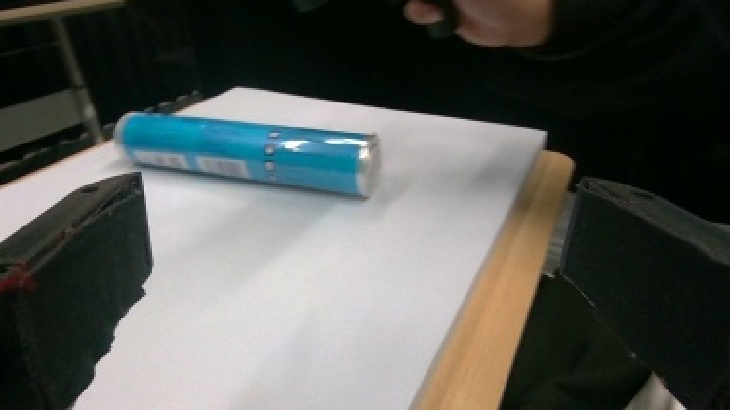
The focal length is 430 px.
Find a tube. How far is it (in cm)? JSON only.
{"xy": [244, 151], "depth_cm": 43.1}
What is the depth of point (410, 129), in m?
0.55
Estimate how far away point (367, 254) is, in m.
0.34
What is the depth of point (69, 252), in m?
0.07
